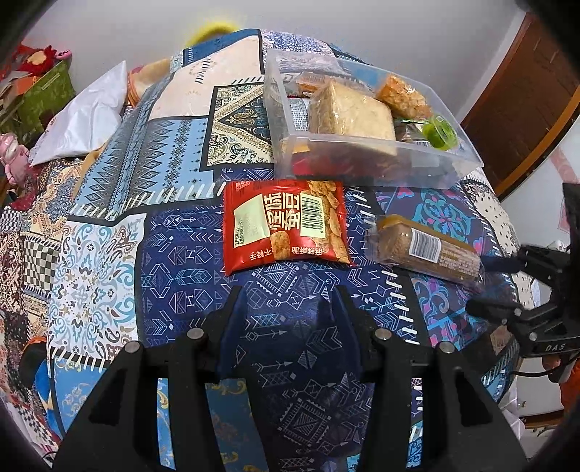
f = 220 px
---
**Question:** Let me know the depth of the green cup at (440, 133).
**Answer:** 0.20m.

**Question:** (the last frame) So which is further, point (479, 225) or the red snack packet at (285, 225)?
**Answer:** Point (479, 225).

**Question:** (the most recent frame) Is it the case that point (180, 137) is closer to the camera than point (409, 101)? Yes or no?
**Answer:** No.

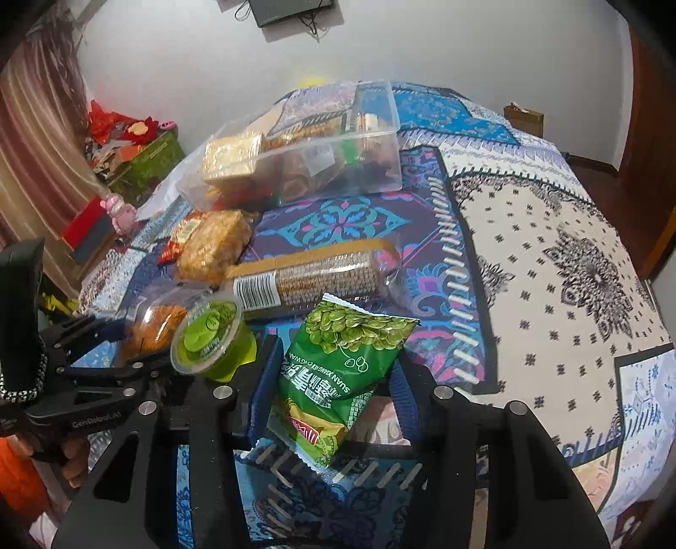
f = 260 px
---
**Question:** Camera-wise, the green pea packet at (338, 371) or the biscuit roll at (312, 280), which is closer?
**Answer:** The green pea packet.

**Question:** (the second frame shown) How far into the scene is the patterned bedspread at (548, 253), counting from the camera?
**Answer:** 0.14m.

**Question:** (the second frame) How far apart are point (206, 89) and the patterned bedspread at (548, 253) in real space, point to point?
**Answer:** 1.75m.

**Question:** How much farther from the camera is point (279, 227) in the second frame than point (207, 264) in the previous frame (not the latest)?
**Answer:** 0.10m.

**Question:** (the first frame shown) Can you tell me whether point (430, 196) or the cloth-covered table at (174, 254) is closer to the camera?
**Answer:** The cloth-covered table at (174, 254).

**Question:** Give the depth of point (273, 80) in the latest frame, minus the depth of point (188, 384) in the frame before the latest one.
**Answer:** 1.05m.

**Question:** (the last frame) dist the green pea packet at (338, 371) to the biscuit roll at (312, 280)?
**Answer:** 0.07m.

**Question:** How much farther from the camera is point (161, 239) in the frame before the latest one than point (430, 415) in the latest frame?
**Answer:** 0.09m.

